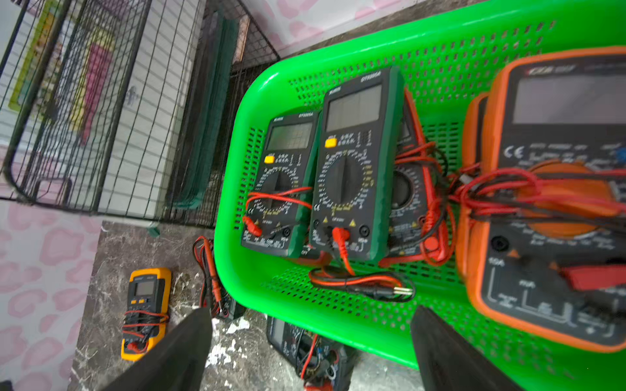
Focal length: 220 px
> Where the orange multimeter at pixel (555, 114) is the reference, is the green basket at pixel (451, 50) right or left of it in the photo?
left
> Which way, up or down in the image, would the green basket at pixel (451, 50) have to slide to end up at the black multimeter at pixel (362, 116)?
down
> Quick check: does the black multimeter at pixel (362, 116) need to move right to match the stationary gripper's horizontal position?
no
> Moving 0.4m along the pointing direction, do the gripper's fingertips overshoot the green basket at pixel (451, 50)?
yes
> With the orange multimeter at pixel (555, 114) as the destination, does the black multimeter at pixel (362, 116) travel closer to the camera or farther from the camera?
closer
> To steer the gripper toward the orange multimeter at pixel (555, 114), which vertical direction in the image is correct?
up
